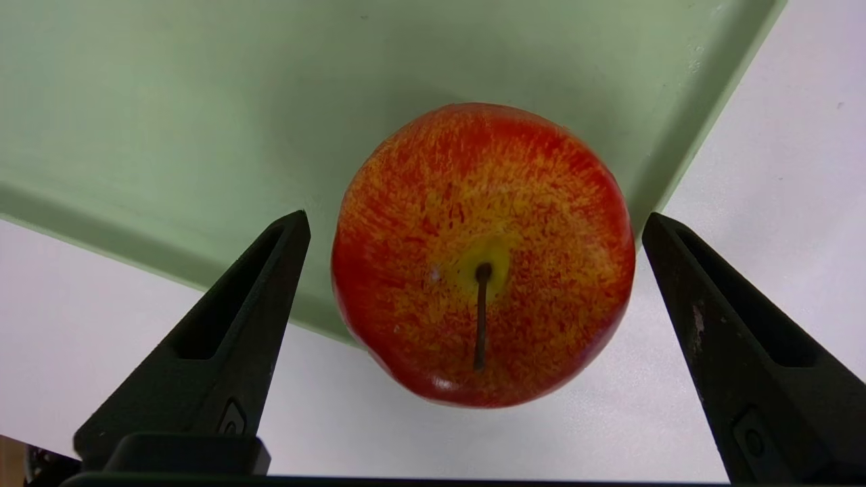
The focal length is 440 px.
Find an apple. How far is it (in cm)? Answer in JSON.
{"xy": [482, 258], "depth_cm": 9.8}
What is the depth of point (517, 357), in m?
0.099
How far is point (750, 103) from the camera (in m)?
0.141
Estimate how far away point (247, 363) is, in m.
0.081
